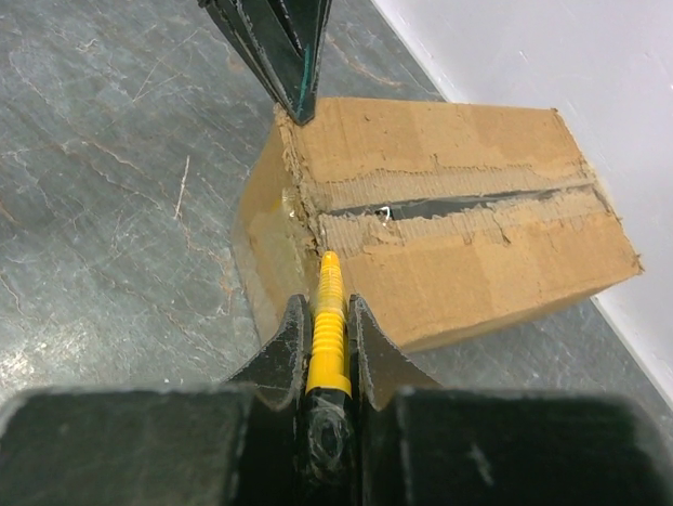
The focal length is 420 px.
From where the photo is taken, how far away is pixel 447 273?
23.6cm

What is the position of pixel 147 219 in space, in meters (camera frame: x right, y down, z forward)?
(-0.163, -0.029, 0.364)

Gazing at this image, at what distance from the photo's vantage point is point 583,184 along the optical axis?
1.041 ft

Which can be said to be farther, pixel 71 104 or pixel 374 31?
pixel 374 31

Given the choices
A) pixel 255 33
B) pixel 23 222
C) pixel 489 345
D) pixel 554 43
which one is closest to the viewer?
pixel 255 33

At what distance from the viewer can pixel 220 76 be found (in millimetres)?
454

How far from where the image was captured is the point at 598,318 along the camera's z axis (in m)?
0.544

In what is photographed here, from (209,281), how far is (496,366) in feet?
1.011

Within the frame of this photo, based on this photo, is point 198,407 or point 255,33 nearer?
point 198,407

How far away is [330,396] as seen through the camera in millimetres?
90

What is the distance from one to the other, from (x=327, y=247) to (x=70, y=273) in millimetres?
230

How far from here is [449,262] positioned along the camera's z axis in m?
0.239

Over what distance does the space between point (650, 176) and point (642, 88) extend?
9.8 centimetres

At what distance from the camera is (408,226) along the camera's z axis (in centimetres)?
23.9

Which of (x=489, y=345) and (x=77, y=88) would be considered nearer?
(x=77, y=88)

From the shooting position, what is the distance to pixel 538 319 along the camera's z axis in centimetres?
50.0

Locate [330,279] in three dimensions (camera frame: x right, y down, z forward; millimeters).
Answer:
(-2, 9, 154)

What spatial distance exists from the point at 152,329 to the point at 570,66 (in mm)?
530

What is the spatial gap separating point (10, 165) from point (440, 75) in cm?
52.6

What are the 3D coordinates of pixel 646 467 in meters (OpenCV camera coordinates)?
(0.023, 0.016, 0.031)

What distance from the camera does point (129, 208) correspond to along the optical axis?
361mm

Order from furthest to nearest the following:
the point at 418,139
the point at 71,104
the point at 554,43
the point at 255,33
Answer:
the point at 554,43, the point at 71,104, the point at 418,139, the point at 255,33

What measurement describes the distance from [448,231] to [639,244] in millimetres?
409
